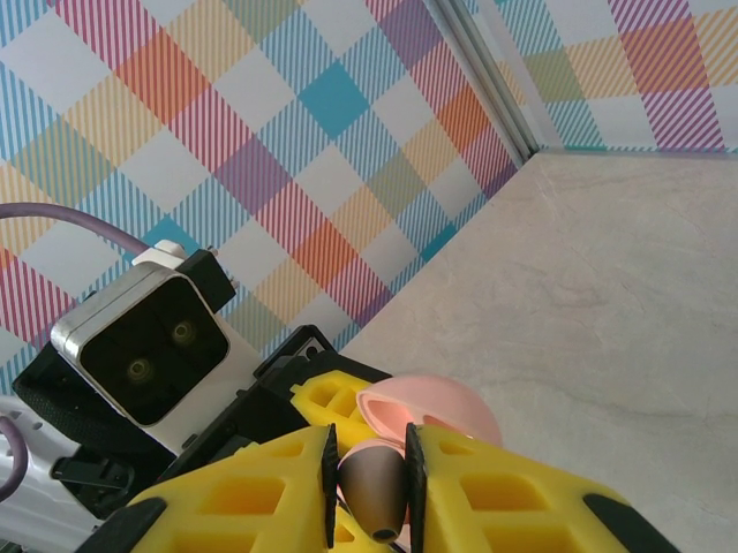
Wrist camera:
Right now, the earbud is 0.010 m from the gripper tips.
